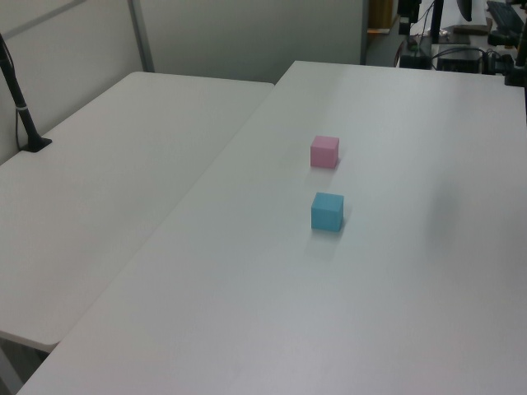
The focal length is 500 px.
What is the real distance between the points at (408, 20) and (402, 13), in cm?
2.8
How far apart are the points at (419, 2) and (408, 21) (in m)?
0.094
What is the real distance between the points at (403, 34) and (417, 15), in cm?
9.5
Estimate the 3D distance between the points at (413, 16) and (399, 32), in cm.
9.9
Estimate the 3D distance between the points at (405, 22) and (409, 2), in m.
0.046
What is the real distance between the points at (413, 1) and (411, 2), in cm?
3.2
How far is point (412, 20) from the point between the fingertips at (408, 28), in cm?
4.4
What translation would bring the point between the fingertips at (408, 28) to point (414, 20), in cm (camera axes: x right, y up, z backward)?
2.2, 2.6, -2.8
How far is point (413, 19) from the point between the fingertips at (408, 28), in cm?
4.4
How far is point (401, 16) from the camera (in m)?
0.994
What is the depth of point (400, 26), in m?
1.006
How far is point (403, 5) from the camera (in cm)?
99.2
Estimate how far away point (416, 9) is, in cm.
107.0
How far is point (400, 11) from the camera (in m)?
0.975
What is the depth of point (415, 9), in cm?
107.1
